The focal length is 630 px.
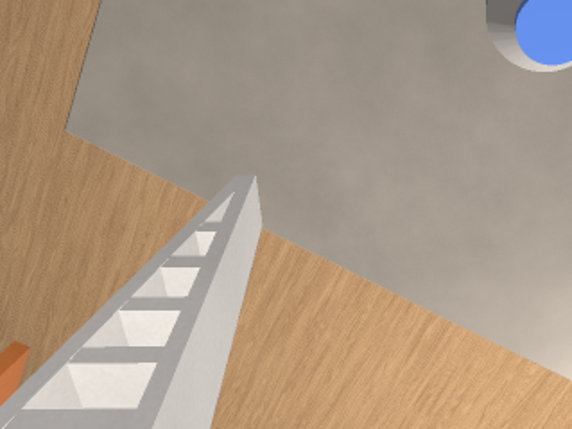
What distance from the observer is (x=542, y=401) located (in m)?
1.569

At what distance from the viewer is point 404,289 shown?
444 millimetres

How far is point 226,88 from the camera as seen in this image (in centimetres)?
41.4

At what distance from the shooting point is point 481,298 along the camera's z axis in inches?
16.90

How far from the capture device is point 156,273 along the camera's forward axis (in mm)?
112

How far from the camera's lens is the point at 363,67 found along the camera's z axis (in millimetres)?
380

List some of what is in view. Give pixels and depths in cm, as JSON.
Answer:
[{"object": "bottle", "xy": [546, 11], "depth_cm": 22.7}]

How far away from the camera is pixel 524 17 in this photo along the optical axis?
0.230 m
